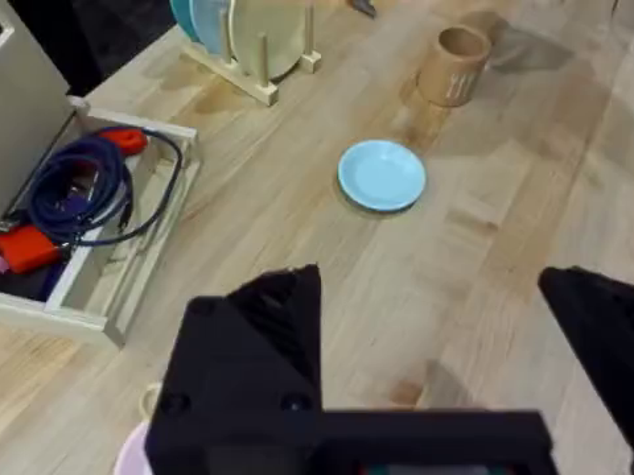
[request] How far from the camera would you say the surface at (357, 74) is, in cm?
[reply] approx. 51.7 centimeters
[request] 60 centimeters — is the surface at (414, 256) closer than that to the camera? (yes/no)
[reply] yes
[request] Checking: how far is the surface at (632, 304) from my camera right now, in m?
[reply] approx. 0.139 meters
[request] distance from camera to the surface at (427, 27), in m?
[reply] approx. 0.567 meters
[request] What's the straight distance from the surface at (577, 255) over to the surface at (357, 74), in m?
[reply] approx. 0.283 meters
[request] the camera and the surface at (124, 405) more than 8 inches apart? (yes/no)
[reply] yes
